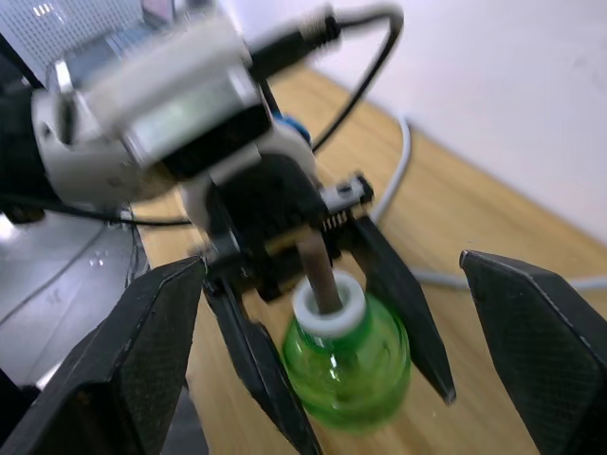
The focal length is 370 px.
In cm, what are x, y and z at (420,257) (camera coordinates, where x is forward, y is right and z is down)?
(28.8, 9.1, 2.3)

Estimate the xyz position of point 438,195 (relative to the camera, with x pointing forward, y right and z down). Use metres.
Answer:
(0.328, 0.120, -0.028)

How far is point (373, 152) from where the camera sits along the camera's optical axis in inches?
15.17

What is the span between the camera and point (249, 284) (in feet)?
0.488

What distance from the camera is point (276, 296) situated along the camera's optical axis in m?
0.158

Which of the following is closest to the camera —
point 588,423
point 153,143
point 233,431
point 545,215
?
point 588,423

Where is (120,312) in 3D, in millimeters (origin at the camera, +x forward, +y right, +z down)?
(68, -34, 16)

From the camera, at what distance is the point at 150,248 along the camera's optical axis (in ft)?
1.195

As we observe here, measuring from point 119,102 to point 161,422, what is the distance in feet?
0.253

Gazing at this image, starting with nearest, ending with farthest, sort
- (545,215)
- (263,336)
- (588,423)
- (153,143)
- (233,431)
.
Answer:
(588,423), (153,143), (263,336), (233,431), (545,215)

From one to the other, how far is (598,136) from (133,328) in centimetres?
28.2

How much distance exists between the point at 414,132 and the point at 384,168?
65 millimetres

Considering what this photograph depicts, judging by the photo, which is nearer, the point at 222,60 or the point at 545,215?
the point at 222,60

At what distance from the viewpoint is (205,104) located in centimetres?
9.7

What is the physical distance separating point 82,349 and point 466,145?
0.349 m

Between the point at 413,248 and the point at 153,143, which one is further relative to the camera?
the point at 413,248

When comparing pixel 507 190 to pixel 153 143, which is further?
pixel 507 190

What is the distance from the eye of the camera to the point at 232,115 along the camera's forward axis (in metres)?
0.099

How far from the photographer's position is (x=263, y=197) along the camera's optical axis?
143 millimetres

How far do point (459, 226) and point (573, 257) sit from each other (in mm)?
80

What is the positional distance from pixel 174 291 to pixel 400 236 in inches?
9.83

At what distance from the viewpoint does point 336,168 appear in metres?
0.378

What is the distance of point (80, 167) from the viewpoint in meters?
0.173
